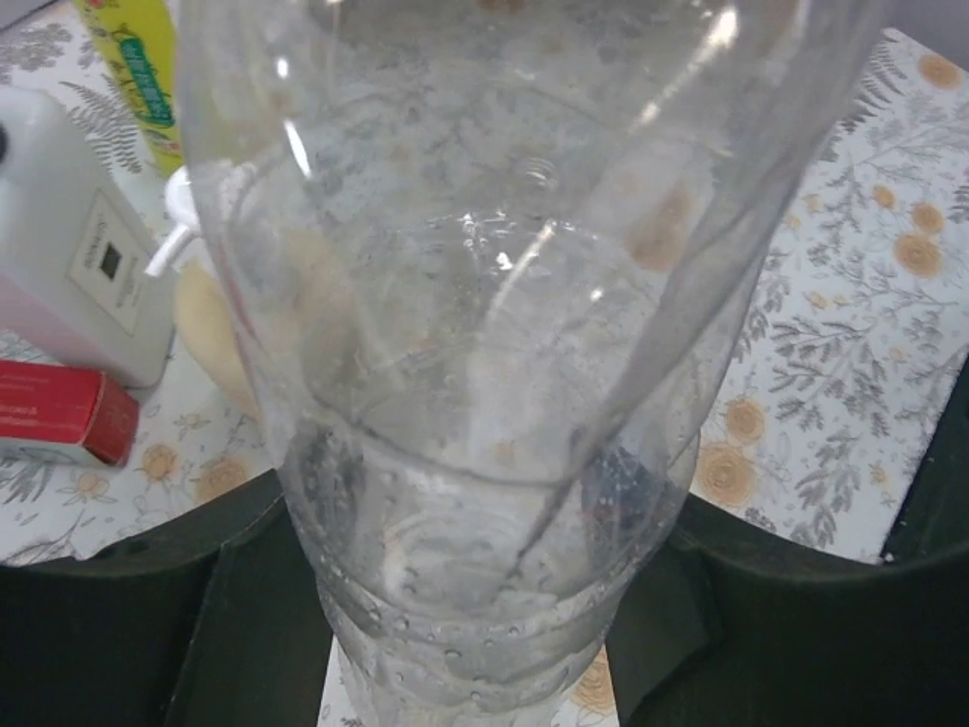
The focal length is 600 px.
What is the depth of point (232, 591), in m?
0.073
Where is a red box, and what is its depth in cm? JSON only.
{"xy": [65, 415], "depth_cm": 29.8}
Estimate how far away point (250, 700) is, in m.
0.079
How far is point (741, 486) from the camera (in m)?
0.379
